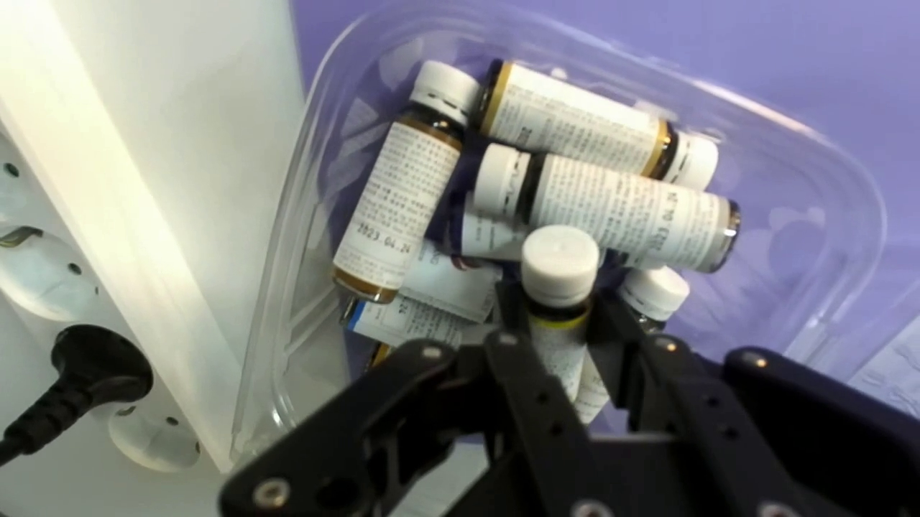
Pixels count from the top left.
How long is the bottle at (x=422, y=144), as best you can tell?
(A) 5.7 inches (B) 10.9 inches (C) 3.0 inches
C
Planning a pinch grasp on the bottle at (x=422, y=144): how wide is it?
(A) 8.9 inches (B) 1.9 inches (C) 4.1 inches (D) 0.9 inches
D
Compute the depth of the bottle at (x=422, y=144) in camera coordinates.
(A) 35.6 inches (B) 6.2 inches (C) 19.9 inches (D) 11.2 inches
B
